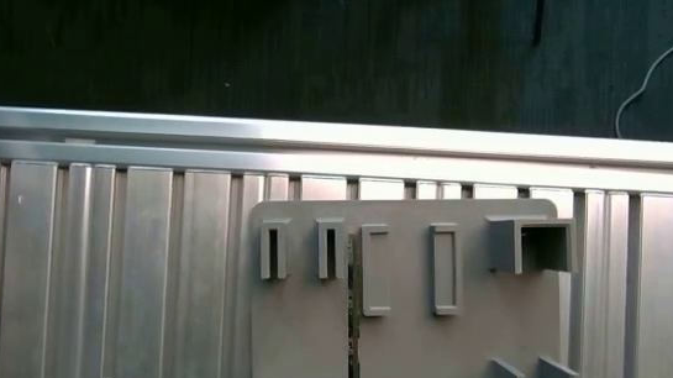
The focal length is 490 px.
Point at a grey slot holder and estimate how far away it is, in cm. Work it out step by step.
Pixel: (513, 256)
Edges: (490, 245), (573, 245)
Apparent span = 573 − 490 = 83 px
Actual span ≈ 4.9 cm
Depth = focal length × actual span / apparent span = 490 × 4.9 / 83 = 28.9 cm
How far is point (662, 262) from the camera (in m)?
0.339
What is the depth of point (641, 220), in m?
0.340
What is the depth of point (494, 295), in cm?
32.8
